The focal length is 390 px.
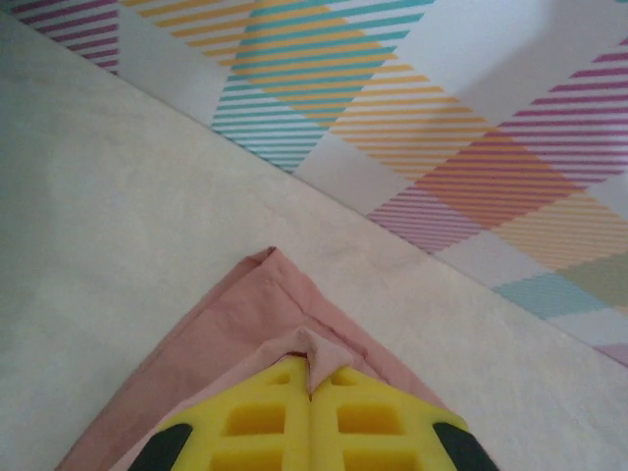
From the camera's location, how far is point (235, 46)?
27.0cm

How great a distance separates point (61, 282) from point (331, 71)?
9.39 inches

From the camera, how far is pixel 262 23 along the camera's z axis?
247 millimetres

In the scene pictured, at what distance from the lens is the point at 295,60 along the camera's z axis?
0.26m

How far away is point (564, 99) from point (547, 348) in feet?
1.09

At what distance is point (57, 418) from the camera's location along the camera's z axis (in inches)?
9.63

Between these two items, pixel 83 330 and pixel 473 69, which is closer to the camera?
pixel 473 69

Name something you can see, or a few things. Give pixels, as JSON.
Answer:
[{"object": "hem", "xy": [315, 345]}]

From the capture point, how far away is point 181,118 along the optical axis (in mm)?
346

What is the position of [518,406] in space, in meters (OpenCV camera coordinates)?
(0.223, 0.180, 0.404)

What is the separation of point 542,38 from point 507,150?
0.08 metres

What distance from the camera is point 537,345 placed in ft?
1.45

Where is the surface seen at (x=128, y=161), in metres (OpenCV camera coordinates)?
(-0.148, -0.062, 0.314)

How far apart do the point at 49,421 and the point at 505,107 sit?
1.156 ft

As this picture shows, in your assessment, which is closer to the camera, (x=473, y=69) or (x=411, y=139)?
(x=473, y=69)

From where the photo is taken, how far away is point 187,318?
11.63 inches

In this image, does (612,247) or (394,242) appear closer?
(612,247)

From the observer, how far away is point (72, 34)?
30.7cm
